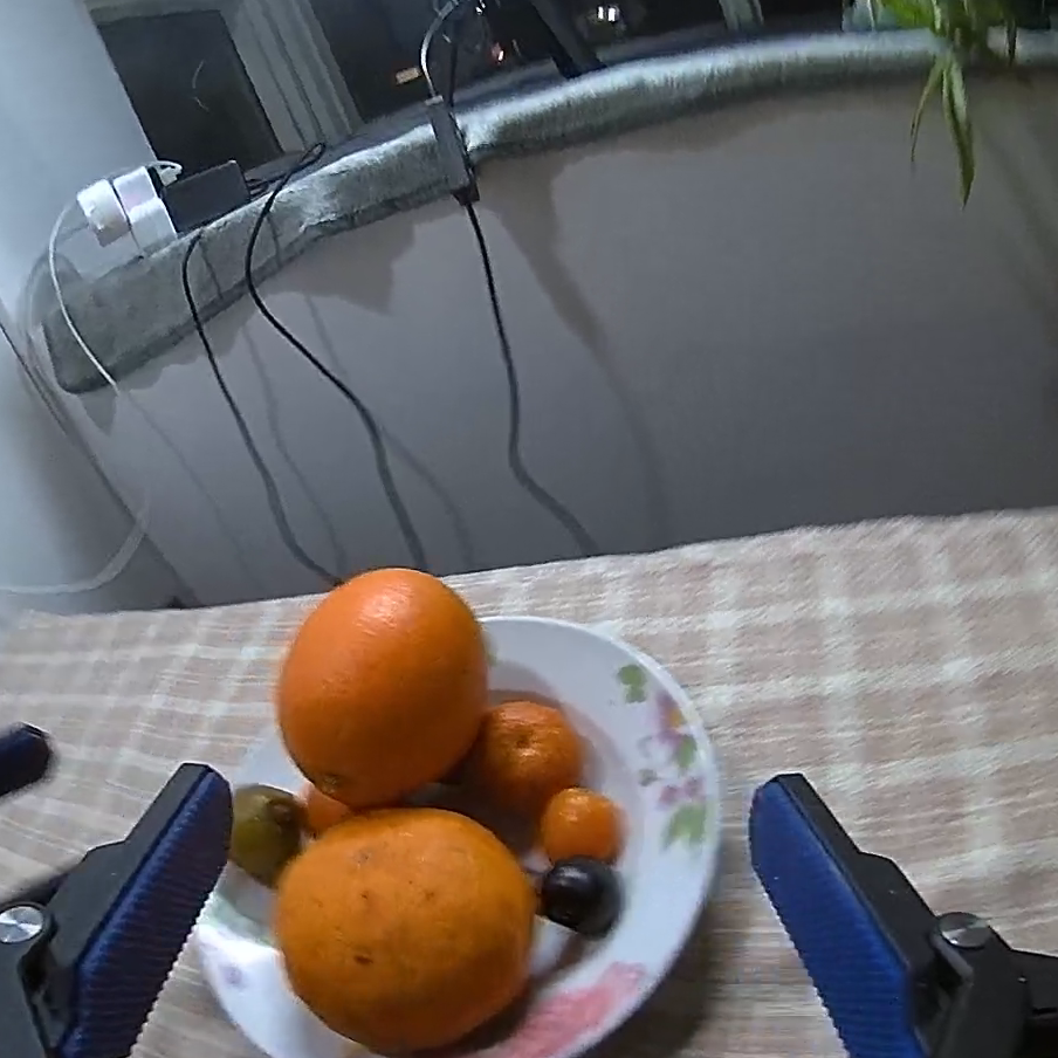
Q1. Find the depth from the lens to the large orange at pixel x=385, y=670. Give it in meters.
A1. Somewhere near 0.200 m.

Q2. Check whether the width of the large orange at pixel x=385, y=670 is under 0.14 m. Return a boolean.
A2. true

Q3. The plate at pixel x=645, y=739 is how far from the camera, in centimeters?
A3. Its depth is about 22.3 cm.

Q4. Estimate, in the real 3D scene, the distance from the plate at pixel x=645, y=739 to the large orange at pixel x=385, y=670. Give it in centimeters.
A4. Somewhere around 8.6 cm.

